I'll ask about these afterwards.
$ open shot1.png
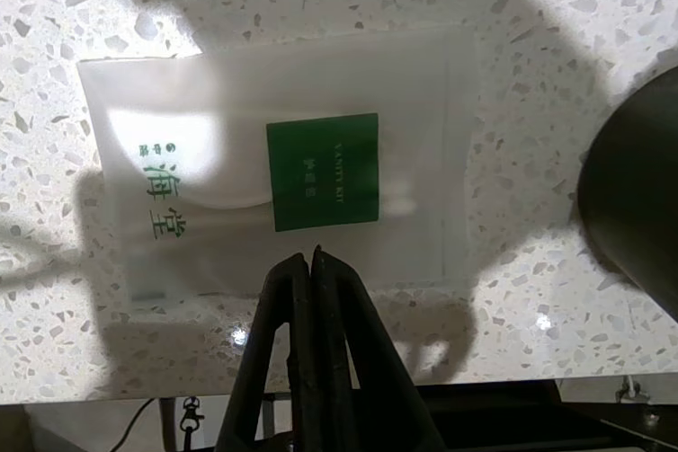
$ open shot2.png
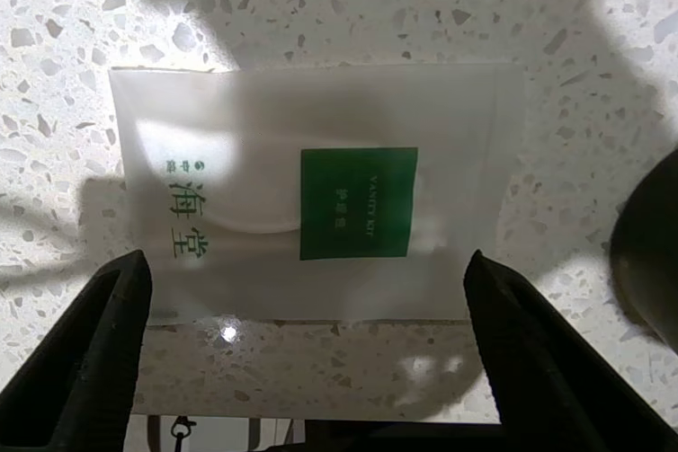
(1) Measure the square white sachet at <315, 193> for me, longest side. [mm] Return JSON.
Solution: {"answer_mm": 96}
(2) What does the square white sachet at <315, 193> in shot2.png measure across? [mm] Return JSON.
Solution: {"answer_mm": 67}
